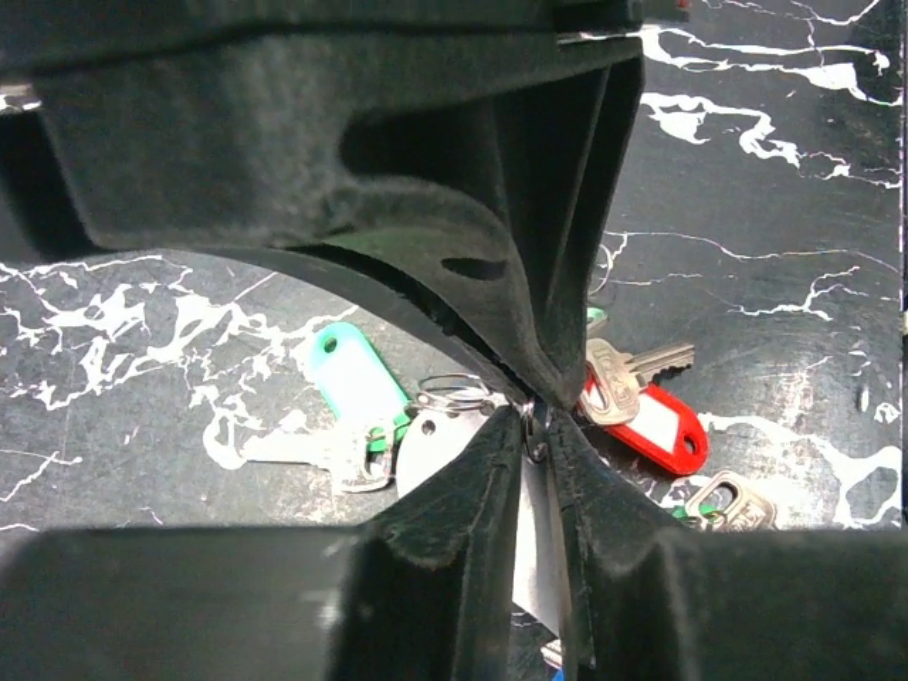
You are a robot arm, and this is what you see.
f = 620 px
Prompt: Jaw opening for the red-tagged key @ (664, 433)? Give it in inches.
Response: 1.0 inches.

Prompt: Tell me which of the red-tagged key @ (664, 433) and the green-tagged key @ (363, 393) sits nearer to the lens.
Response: The red-tagged key.

